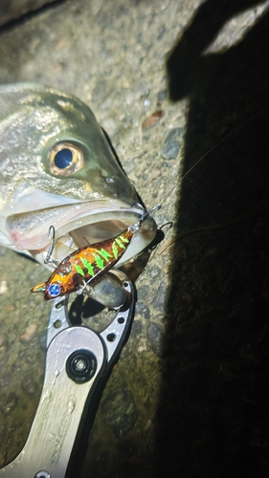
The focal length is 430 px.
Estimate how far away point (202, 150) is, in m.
0.259
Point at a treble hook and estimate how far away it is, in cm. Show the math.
Location: (54, 245)
Endpoints: (51, 263), (54, 227)
Apparent size = √((54 - 51)² + (263 - 227)²) = 36 px
Real size ≈ 1.8 cm
Depth = focal length × real size / apparent size = 430 × 1.8 / 36 = 21.5 cm
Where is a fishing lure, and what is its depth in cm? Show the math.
Location: (86, 263)
Endpoints: (32, 292), (160, 206)
Apparent size = √((160 - 32)² + (292 - 206)²) = 154 px
Real size ≈ 7.1 cm
Depth = focal length × real size / apparent size = 430 × 7.1 / 154 = 19.8 cm
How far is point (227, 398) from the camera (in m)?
0.189
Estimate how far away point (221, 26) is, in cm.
29.2
